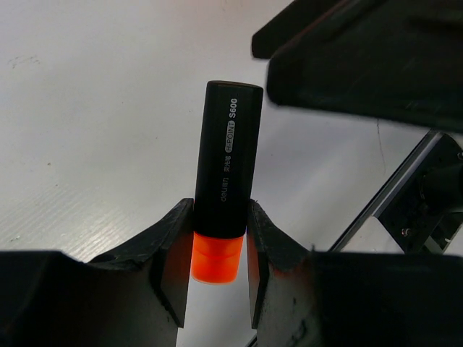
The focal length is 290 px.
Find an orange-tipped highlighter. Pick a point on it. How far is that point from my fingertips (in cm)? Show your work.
Where the fingertips would meet: pixel (219, 208), depth ≈ 14.9 cm
Orange-tipped highlighter: pixel (232, 104), depth ≈ 12.1 cm
Ahead = object depth − fingertip depth = 12.1 − 14.9 = -2.8 cm
Right of the fingertips ≈ 0.7 cm
Down from the fingertips ≈ -4.7 cm
Straight-line distance = √(ahead² + right² + down²) = √((-2.8)² + 0.7² + (-4.7)²) = 5.5 cm
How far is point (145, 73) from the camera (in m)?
0.328
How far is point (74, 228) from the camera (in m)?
0.278
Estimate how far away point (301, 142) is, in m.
0.371
